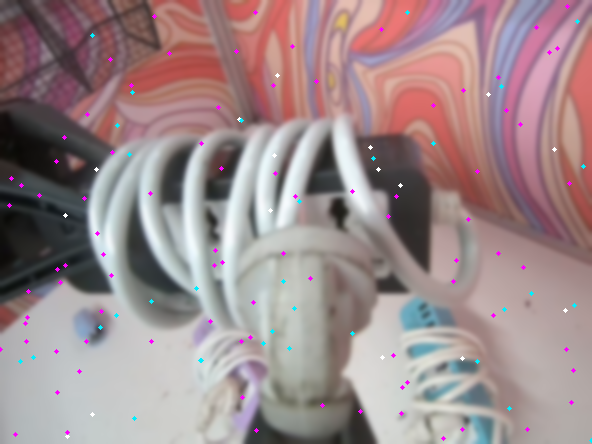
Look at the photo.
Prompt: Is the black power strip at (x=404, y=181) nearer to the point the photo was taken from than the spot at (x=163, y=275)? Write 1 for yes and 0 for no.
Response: 1

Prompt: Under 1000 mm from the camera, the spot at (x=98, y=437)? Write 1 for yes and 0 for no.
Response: 1

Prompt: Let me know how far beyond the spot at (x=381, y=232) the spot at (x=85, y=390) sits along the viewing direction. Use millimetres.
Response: approx. 402 mm

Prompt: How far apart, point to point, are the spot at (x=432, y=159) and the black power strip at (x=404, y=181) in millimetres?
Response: approx. 523 mm

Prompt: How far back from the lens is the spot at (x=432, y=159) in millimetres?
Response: approx. 595 mm

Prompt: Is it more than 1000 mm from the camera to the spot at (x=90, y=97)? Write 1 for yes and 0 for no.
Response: 0

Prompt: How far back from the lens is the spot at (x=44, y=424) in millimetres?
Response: approx. 494 mm

